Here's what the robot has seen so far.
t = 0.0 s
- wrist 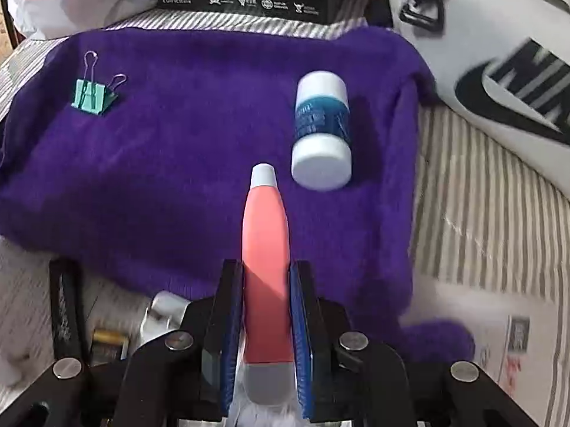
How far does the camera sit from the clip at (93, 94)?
28.6 cm.

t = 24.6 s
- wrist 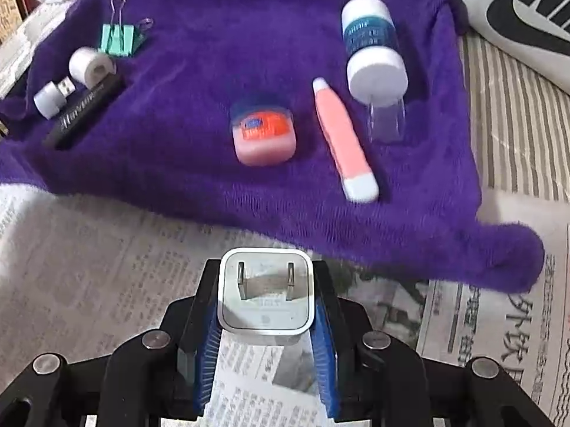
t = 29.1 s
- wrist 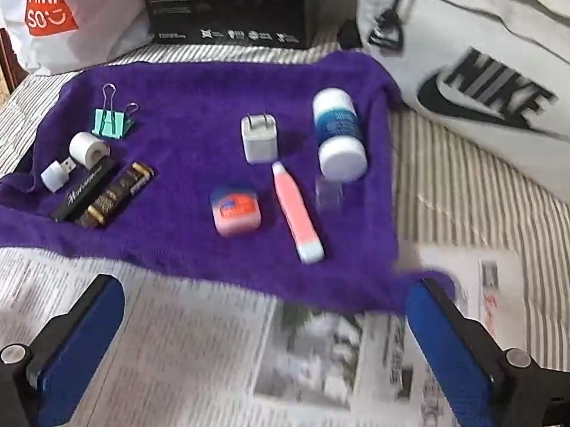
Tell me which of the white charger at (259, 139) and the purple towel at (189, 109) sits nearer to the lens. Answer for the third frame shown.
The white charger.

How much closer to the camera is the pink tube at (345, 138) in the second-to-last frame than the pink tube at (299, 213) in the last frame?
6.7 cm.

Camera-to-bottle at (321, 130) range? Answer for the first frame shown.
21.0 cm.

